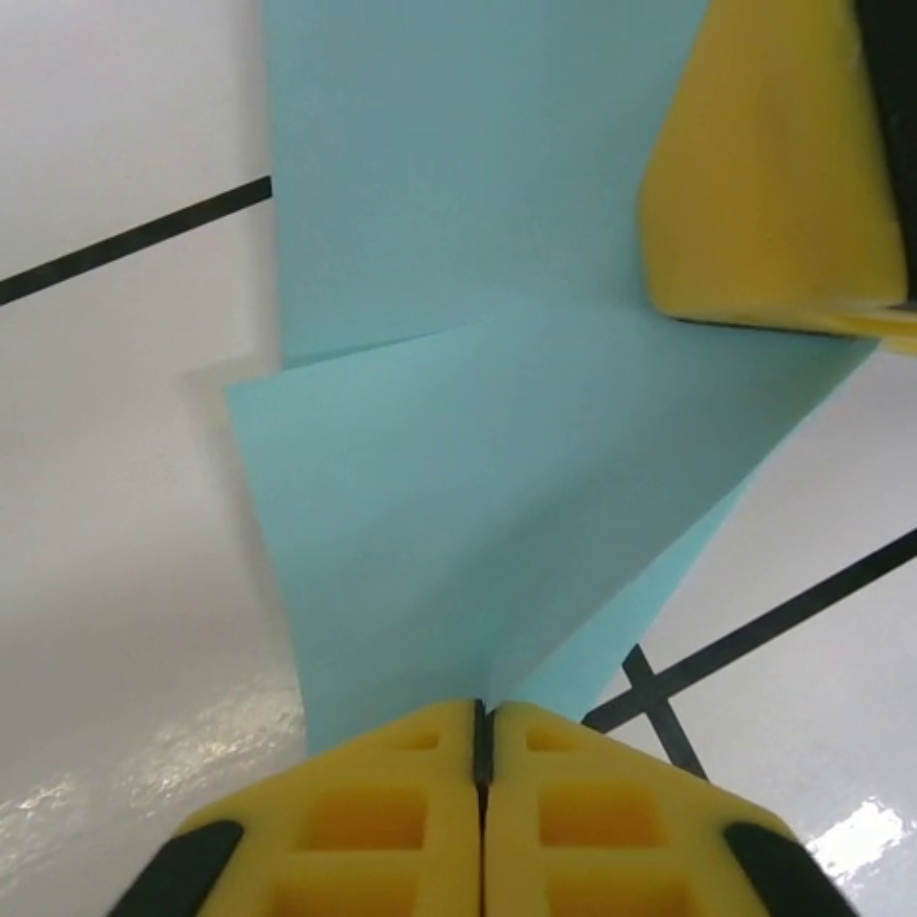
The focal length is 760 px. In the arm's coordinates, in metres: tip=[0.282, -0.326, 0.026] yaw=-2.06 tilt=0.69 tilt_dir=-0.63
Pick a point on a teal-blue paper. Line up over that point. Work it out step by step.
Teal-blue paper: at (496, 458)
Spot straight below the gripper: (467, 721)
Offset right in the picture ≈ 0.004 m
Offset up in the picture ≈ 0.039 m
Picture right, in the arm's axes = (cos(yaw), sin(yaw)) = (cos(-2.06), sin(-2.06)) = (-0.470, -0.883)
Picture up, in the arm's axes = (-sin(yaw), cos(yaw)) = (0.883, -0.470)
Move = offset right * picture right + offset up * picture up = 0.004 * (-0.470, -0.883) + 0.039 * (0.883, -0.470) = (0.033, -0.022) m
New position = tip + move = (0.282, -0.326) + (0.033, -0.022) = (0.315, -0.348) m
Distance to move = sqrt(0.033^2 + (-0.022)^2) = 0.040 m
Lined up to begin with (within 0.02 m)? 0.040 >= 0.02, so no
